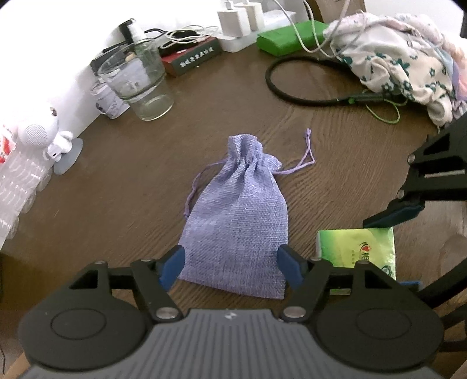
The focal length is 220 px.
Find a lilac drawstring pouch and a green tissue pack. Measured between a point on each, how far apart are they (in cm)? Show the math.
Lilac drawstring pouch: pixel (235, 228), depth ≈ 16.1 cm
Green tissue pack: pixel (344, 246), depth ≈ 14.4 cm
Difference in the image plane ≈ 8.2 cm
Depth difference = 16.1 - 14.4 = 1.7 cm
Total distance = sqrt(difference in the image plane^2 + depth difference^2) = sqrt(8.2^2 + 1.7^2) = 8.4 cm
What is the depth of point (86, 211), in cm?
24.9
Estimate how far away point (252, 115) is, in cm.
25.7
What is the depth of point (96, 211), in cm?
24.4
